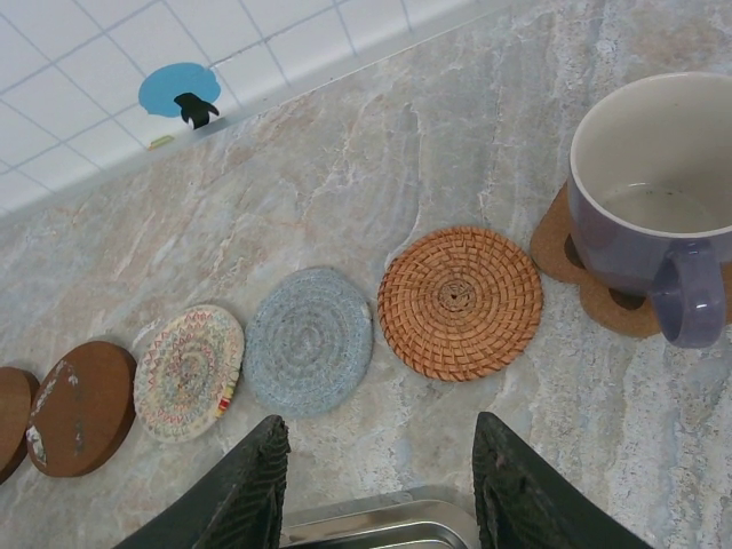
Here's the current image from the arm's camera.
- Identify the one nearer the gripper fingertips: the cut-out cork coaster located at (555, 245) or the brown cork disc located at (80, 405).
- The cut-out cork coaster
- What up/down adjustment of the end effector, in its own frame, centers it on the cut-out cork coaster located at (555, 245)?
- Down 1.4 inches
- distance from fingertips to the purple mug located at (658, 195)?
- 10.1 inches
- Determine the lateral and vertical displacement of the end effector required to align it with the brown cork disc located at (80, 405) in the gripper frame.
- Left 9.6 inches; down 7.2 inches
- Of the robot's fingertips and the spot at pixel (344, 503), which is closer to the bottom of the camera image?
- The spot at pixel (344, 503)
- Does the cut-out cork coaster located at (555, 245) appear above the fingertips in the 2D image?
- Yes
